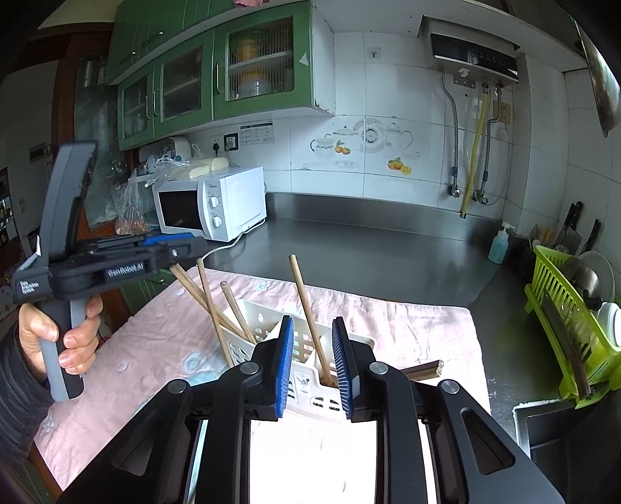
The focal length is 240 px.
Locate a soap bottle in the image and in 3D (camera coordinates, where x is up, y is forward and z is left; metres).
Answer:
[498, 242], at (0.081, 0.694, -0.714)

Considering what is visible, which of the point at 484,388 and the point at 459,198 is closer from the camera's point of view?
the point at 484,388

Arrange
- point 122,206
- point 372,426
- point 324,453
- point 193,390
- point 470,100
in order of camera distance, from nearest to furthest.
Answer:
1. point 193,390
2. point 324,453
3. point 372,426
4. point 470,100
5. point 122,206

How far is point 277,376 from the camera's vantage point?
0.076m

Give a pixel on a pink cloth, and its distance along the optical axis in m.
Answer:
[163, 337], 0.427 m

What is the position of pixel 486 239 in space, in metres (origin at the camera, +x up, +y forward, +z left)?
(0.108, 0.847, -0.783)

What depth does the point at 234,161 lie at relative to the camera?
1.074 metres

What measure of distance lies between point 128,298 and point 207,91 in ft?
3.753

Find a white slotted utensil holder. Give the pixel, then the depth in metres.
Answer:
(311, 371), 0.232 metres

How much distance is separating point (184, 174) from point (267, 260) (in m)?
0.522

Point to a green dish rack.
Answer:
(571, 330)

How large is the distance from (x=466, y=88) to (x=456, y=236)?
650 millimetres

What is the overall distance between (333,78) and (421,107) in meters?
0.365

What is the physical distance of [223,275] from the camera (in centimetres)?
64.4

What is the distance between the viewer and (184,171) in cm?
82.4

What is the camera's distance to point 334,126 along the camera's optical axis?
868 millimetres

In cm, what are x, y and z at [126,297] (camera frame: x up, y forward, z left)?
(-19.6, 107.7, 105.7)

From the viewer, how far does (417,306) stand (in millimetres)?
513

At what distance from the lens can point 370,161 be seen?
0.902 meters

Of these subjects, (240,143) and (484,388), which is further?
(240,143)

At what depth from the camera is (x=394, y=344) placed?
1.377 ft
